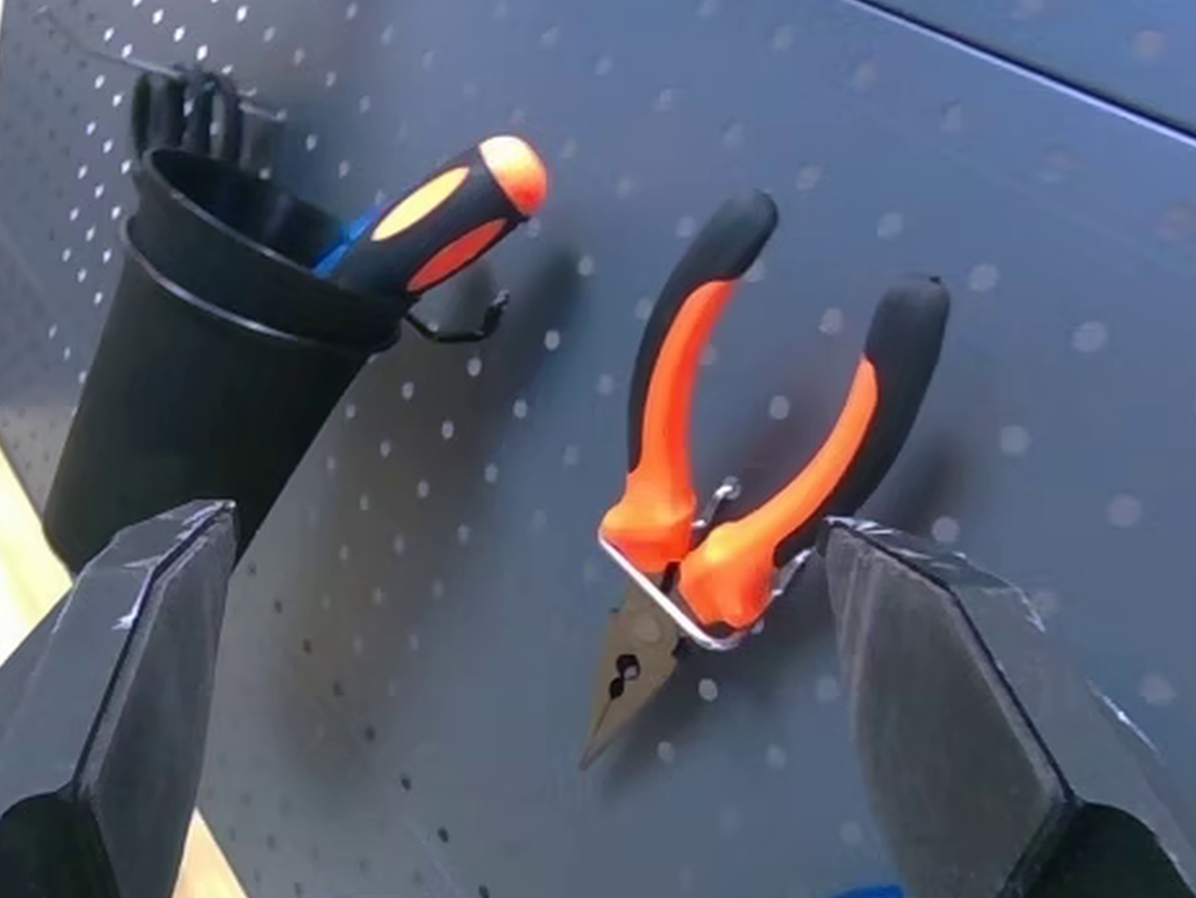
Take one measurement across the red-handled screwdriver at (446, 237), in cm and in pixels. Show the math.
Actual size ≈ 2.5 cm
Endpoints: (412, 191), (468, 265)
Size in pixels = √((468 - 412)² + (265 - 191)²) = 93 px
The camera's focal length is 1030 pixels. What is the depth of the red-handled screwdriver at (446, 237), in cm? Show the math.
Distance = focal length × actual size / size in pixels = 1030 × 2.5 / 93 = 27.7 cm
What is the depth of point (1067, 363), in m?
0.21
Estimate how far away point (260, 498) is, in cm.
30.6
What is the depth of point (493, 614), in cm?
33.4
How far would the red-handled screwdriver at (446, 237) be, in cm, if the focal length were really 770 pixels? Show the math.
Distance = focal length × actual size / size in pixels = 770 × 2.5 / 93 = 20.7 cm
